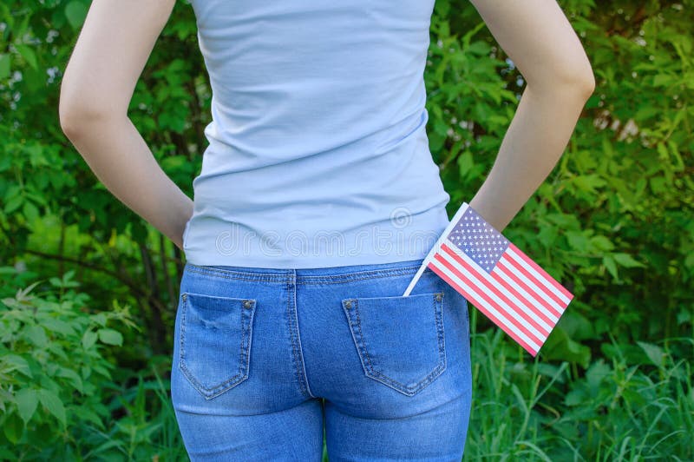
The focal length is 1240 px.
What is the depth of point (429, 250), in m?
1.549
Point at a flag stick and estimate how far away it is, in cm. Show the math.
Pixel: (435, 247)
Edge pixels: (403, 296), (466, 202)
Apparent size = sqrt((466 - 403)^2 + (296 - 202)^2) = 113 px
Physical size ≈ 14.4 cm
Distance = focal length * physical size / apparent size = 1240 * 14.4 / 113 = 158.0 cm
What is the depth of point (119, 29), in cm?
147.5
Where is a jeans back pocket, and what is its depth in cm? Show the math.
Pixel: (399, 339)
Edge pixels: (359, 297), (435, 377)
Apparent size = sqrt((435 - 359)^2 + (377 - 297)^2) = 110 px
Physical size ≈ 13.5 cm
Distance = focal length * physical size / apparent size = 1240 * 13.5 / 110 = 152.2 cm
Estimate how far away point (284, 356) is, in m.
1.512
